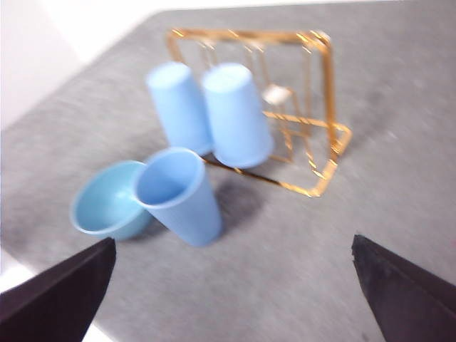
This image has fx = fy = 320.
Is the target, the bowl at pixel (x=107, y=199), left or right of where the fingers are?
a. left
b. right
a.
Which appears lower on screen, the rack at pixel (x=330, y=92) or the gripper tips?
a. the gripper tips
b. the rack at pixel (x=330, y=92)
a.
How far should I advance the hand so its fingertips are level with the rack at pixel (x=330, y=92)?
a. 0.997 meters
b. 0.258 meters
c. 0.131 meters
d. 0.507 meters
b.
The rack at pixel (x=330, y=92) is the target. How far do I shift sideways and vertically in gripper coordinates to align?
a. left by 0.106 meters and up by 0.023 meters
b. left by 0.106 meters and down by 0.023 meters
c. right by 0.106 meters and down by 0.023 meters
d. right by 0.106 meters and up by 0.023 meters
d.
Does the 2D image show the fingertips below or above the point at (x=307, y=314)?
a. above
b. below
a.
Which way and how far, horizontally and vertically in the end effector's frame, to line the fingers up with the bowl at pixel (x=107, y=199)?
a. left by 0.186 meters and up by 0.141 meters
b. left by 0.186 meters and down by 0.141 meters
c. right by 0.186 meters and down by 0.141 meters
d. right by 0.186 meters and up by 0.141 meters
b.
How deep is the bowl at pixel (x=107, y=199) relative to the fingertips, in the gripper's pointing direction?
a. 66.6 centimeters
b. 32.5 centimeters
b.
